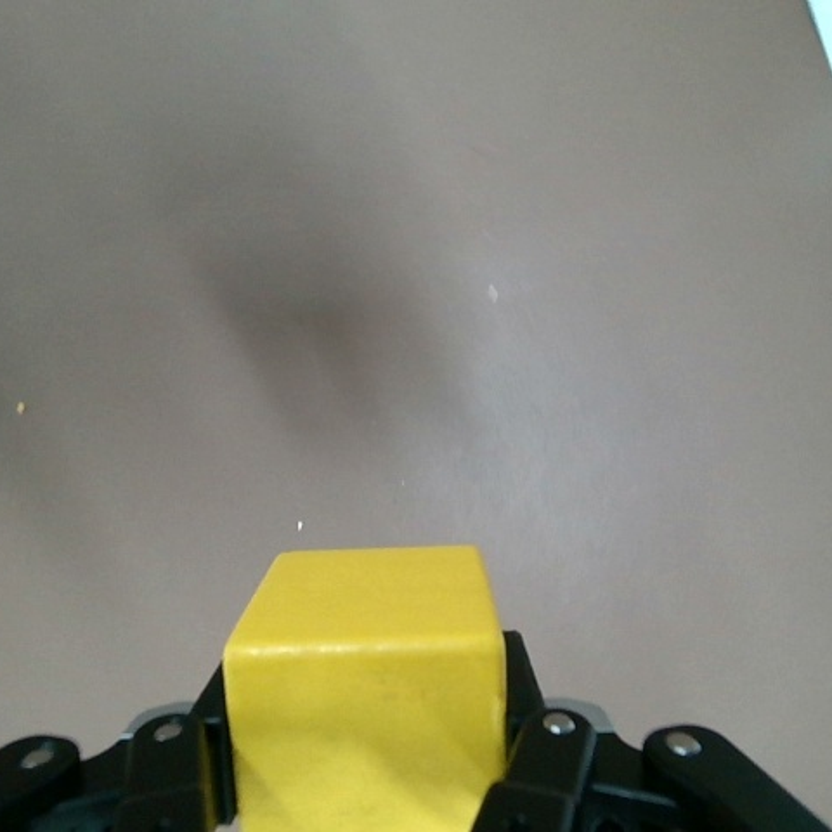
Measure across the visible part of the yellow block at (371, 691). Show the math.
True span ≈ 5.1 cm
Edge pixels: (228, 696), (504, 687)
Span in the image = √((504 - 228)² + (696 - 687)²) = 276 px
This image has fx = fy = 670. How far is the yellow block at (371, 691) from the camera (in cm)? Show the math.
Distance from the camera = focal length · true span / span in the image = 670 · 5.1 / 276 = 12.4 cm
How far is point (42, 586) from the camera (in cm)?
38.7
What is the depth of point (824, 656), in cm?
39.4
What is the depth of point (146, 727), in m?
0.115
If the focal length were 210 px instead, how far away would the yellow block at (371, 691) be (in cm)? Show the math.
Distance from the camera = focal length · true span / span in the image = 210 · 5.1 / 276 = 3.9 cm
